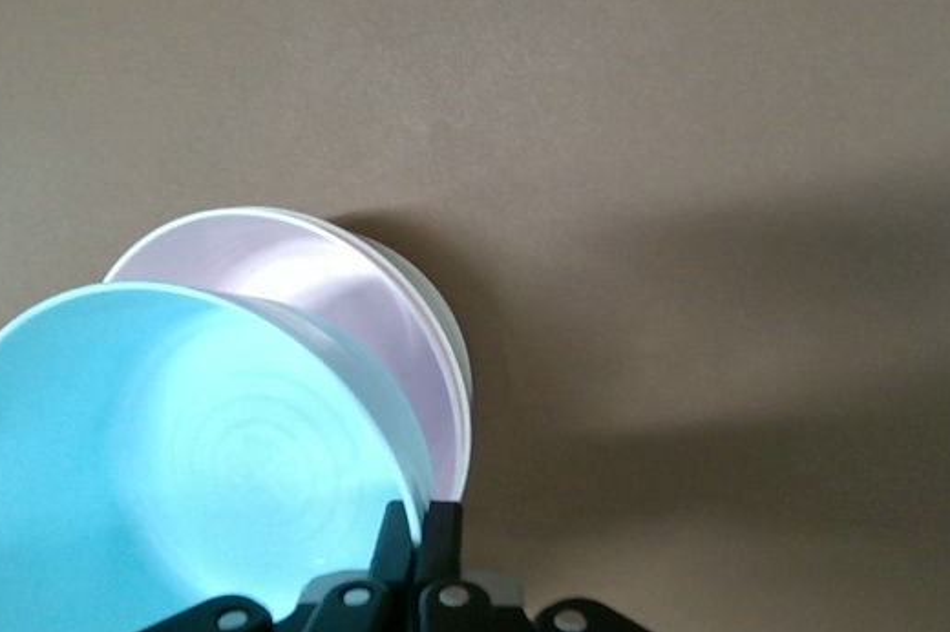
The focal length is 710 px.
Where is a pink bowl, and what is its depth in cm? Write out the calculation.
Pixel: (313, 287)
Endpoints: (180, 219), (469, 411)
Size in pixels = sqrt((469 - 180)^2 + (411 - 219)^2) = 347 px
Real size: about 11.1 cm
Distance = focal length * real size / size in pixels = 710 * 11.1 / 347 = 22.7 cm
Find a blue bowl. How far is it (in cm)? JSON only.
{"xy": [176, 475], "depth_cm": 19.3}
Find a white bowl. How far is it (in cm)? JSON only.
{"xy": [453, 349], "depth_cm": 22.1}
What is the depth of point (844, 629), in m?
0.21
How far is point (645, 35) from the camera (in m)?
0.20
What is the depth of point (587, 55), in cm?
21.0
